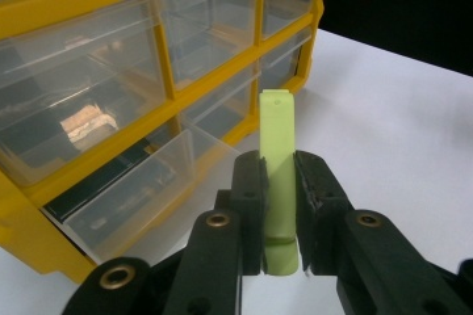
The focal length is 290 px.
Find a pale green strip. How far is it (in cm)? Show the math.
Position in the image: (277, 163)
Endpoints: (276, 89), (280, 274)
Size in the image = sqrt((280 - 276)^2 + (274 - 89)^2) = 185 px
Physical size: about 5.8 cm
Depth = focal length * physical size / size in the image = 290 * 5.8 / 185 = 9.1 cm
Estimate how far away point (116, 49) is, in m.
0.170
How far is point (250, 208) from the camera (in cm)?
7.4
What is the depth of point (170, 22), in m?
0.192
